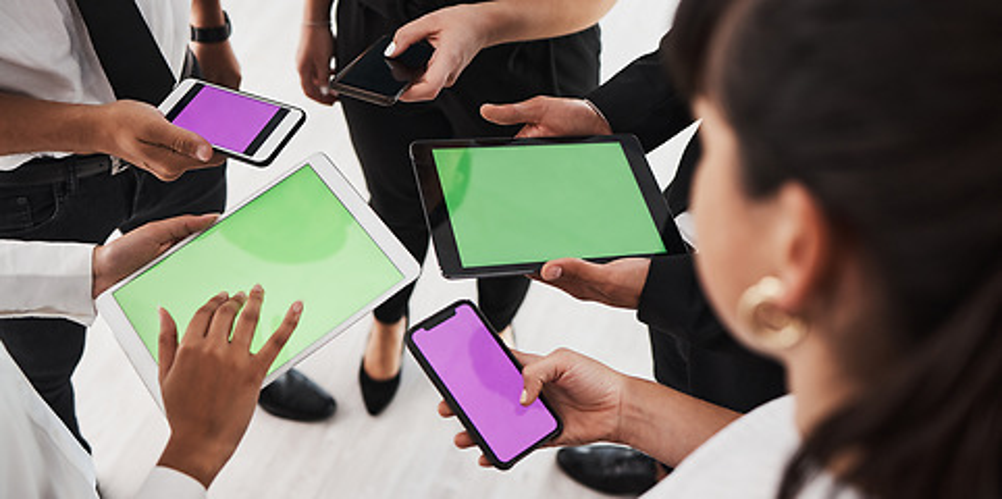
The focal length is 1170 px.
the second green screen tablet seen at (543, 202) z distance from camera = 102.9 centimeters
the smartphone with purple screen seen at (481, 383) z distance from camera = 99.4 centimeters
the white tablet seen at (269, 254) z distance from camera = 102.0 centimeters
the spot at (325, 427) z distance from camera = 137.7 centimeters
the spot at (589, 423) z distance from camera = 96.2 centimeters
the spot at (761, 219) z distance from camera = 60.5 centimeters
